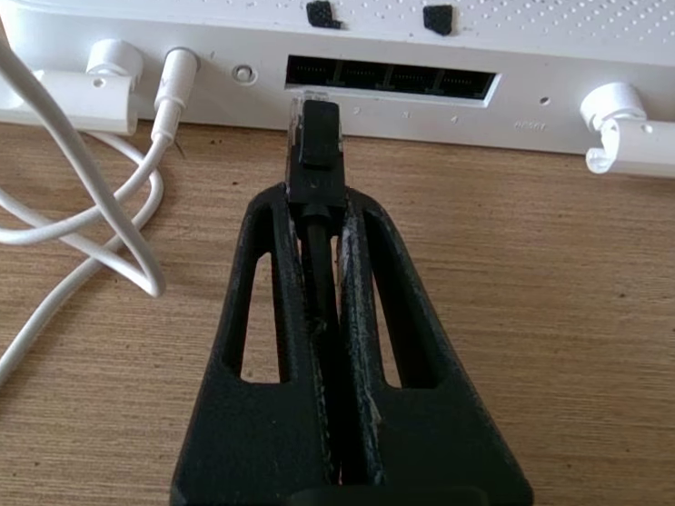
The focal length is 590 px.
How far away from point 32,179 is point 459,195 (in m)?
0.121

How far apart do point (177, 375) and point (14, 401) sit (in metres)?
0.035

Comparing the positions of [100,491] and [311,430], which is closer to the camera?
[311,430]

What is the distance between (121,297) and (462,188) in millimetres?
101

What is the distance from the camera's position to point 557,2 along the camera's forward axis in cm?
17.3

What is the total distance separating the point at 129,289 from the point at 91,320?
0.039 feet

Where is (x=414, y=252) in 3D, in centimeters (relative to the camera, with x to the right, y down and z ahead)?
(2.0, 0.0, 16.3)

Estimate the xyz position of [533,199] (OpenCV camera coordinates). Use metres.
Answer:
(0.056, -0.016, 0.181)

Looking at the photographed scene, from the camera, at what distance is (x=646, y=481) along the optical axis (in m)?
0.137

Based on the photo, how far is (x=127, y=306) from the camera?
138mm

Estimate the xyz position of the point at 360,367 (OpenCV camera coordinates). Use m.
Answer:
(0.003, 0.016, 0.085)

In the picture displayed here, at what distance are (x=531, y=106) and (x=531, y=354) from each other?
2.79 inches

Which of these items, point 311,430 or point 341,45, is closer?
point 311,430

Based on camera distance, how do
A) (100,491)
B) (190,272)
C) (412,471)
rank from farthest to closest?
(190,272)
(100,491)
(412,471)

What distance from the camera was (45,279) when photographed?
13.8cm

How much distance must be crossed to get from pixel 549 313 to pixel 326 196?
7.4 cm

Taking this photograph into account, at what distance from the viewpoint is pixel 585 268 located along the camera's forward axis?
6.63 inches

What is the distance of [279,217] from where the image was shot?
0.111m

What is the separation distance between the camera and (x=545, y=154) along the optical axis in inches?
7.58

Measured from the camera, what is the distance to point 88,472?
0.115m

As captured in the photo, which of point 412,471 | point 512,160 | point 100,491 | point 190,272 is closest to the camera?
point 412,471

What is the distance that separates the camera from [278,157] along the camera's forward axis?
17.3cm
